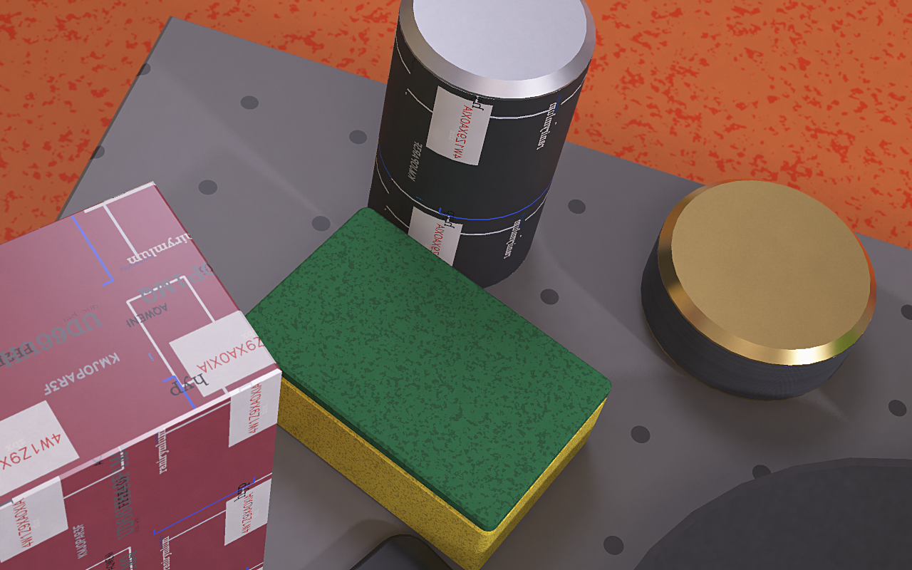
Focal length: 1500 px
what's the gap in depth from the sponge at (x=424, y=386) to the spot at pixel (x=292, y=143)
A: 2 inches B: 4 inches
B
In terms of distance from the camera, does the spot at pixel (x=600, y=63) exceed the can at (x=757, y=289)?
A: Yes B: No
A
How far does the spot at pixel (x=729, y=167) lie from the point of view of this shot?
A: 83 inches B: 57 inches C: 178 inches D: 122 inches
B
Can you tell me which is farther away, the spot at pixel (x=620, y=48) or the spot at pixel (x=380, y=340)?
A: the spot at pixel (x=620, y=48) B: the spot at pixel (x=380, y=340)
A
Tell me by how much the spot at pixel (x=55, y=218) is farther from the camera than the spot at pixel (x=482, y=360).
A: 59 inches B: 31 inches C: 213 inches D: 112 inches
B
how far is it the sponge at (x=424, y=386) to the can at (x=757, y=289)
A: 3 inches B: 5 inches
B
